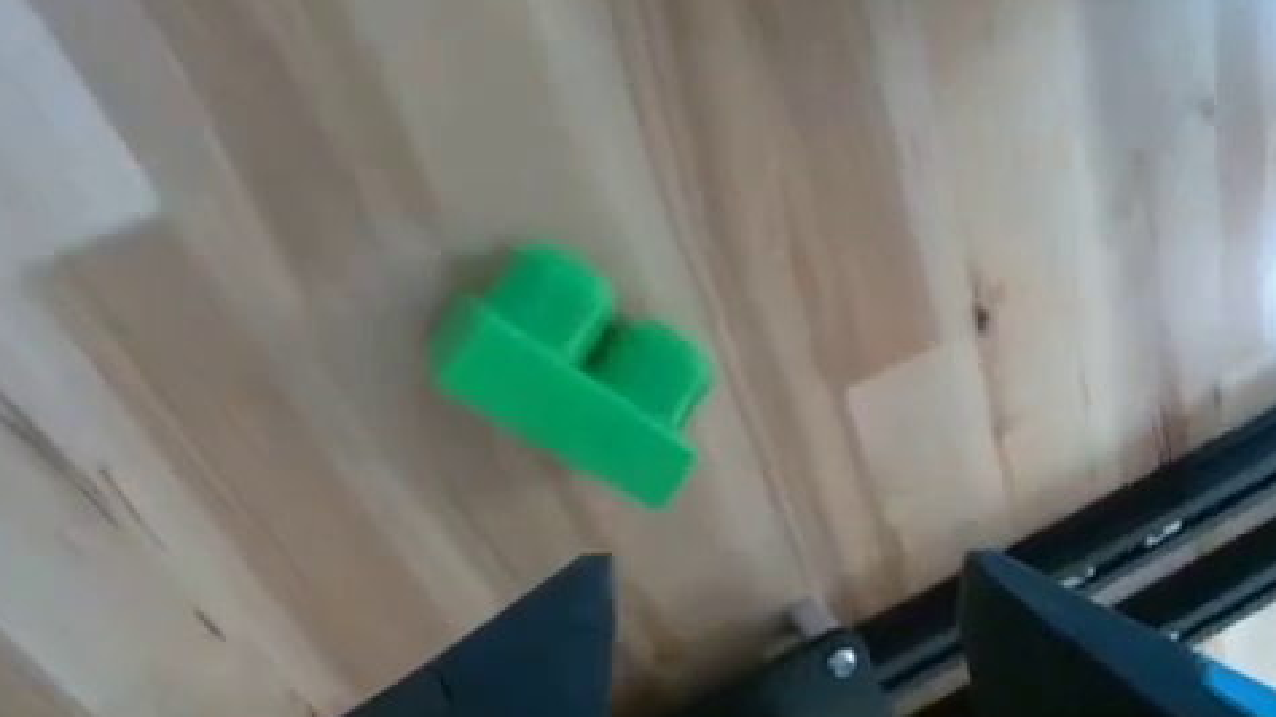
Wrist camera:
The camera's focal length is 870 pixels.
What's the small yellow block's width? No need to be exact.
I can't spot any small yellow block.
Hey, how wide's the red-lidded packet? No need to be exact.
I don't see a red-lidded packet.
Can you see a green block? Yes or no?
Yes
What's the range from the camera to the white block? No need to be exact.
There isn't a white block in this view.
